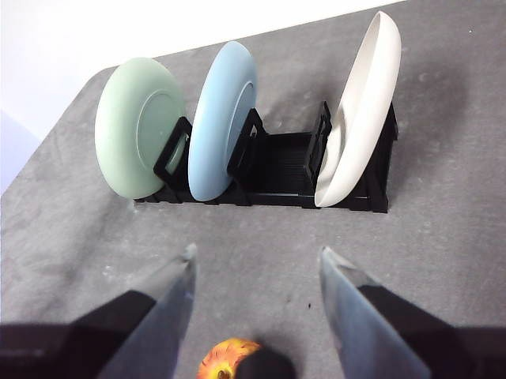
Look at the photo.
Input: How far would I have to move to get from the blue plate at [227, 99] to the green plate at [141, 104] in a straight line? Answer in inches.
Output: The straight-line distance between the blue plate at [227, 99] and the green plate at [141, 104] is 5.8 in.
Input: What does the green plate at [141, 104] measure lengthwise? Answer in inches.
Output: The span of the green plate at [141, 104] along its longest direction is 7.3 in.
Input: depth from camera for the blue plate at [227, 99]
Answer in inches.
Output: Relative to the camera, the blue plate at [227, 99] sits at a depth of 14.3 in.
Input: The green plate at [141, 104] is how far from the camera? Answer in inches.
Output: From where the picture was taken, the green plate at [141, 104] is about 17.9 in away.
